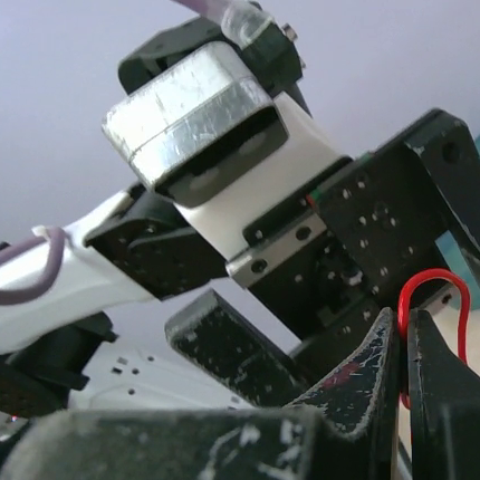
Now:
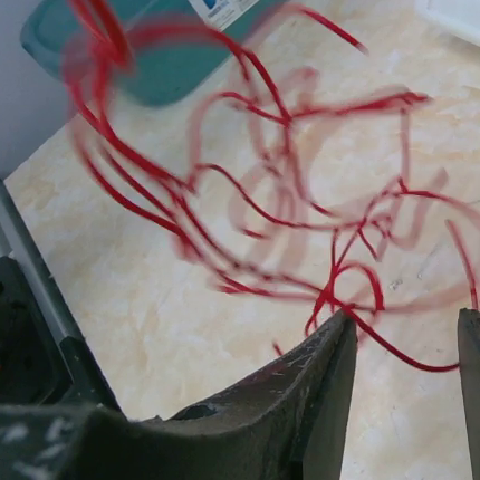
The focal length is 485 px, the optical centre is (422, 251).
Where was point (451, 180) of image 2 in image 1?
out of view
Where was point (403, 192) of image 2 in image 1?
out of view
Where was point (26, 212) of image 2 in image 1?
hidden
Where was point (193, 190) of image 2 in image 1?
out of view
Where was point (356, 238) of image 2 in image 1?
out of view
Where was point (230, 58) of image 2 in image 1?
out of view
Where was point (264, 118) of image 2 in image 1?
out of view
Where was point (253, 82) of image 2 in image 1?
out of view
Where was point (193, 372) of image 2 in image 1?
out of view
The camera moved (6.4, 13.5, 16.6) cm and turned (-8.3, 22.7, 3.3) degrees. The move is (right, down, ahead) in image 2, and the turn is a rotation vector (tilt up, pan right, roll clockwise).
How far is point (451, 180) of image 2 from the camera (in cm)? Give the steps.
Same point in image 1: out of view, so can't triangulate
Depth ≈ 29.6 cm
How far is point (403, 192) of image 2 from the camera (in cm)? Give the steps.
Same point in image 1: out of view, so can't triangulate
Depth ≈ 30.5 cm
